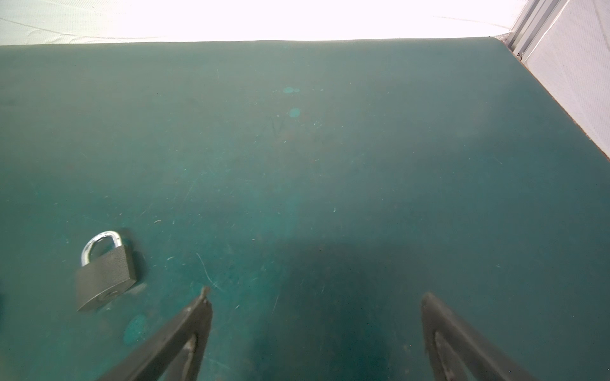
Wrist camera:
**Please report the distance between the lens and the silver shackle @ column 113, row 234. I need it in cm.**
approx. 16 centimeters

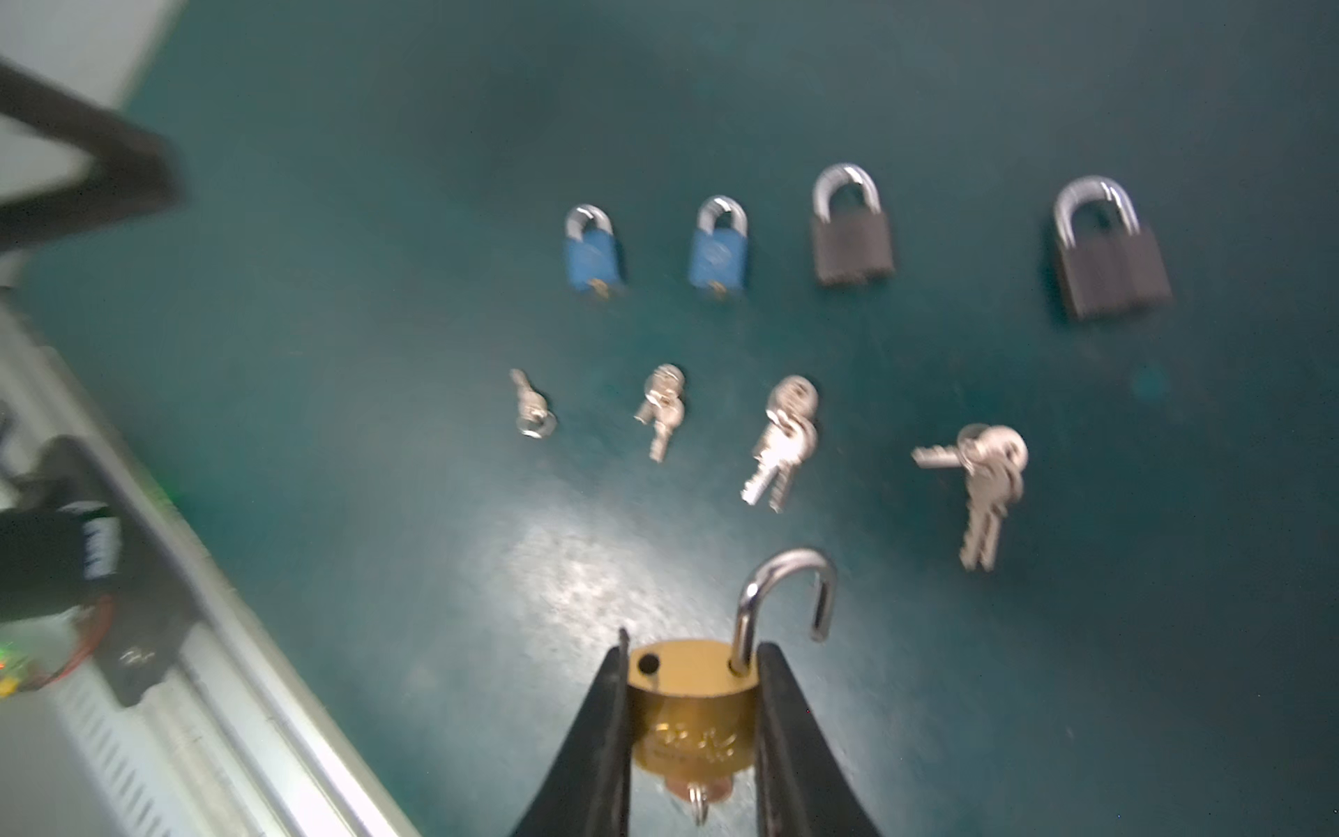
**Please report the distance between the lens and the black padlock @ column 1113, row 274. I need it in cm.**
approx. 18 centimeters

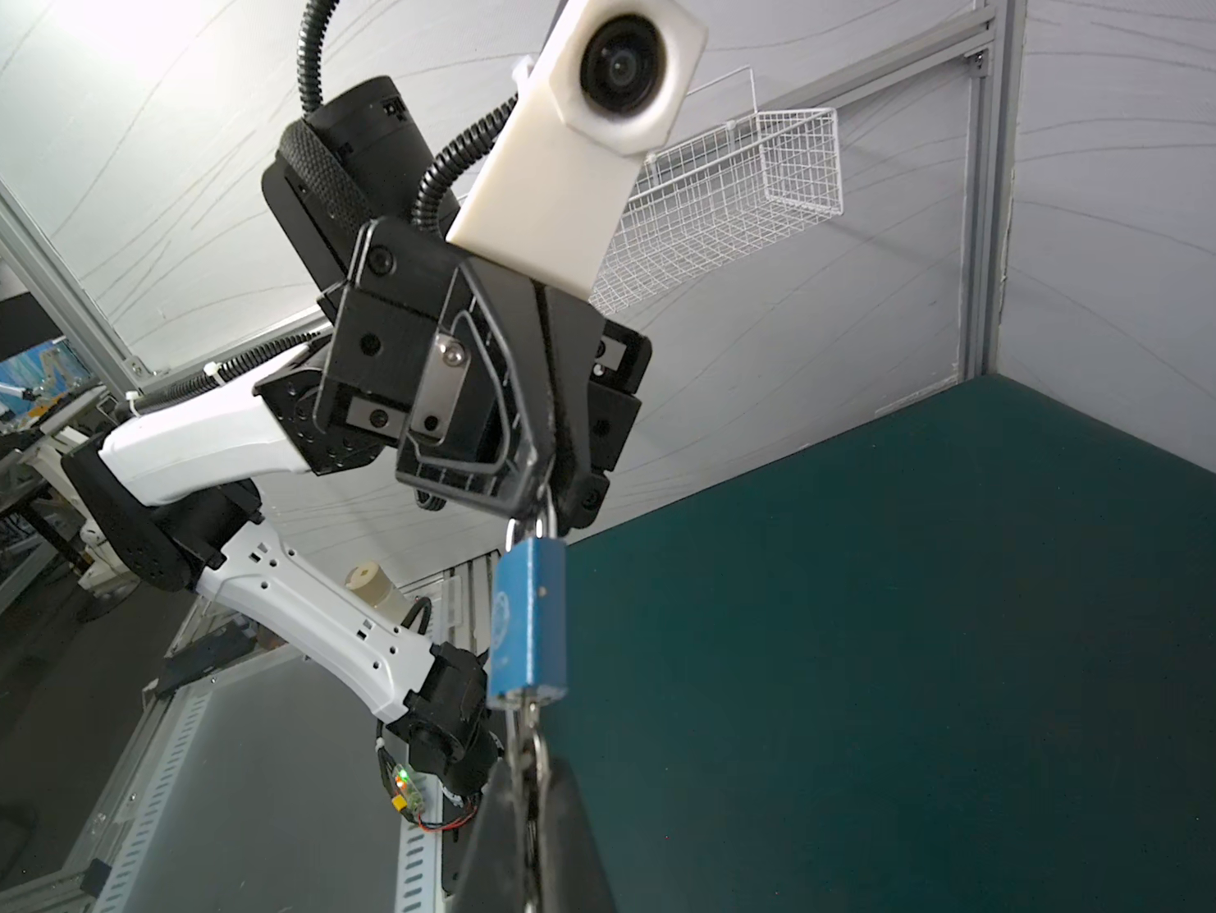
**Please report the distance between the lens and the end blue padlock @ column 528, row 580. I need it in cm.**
approx. 10 centimeters

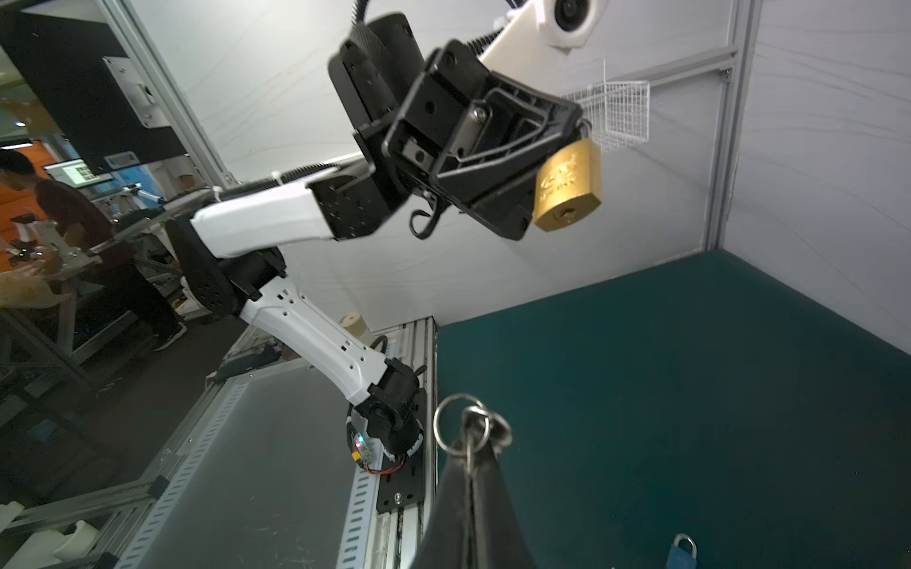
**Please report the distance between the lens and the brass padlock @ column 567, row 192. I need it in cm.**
approx. 11 centimeters

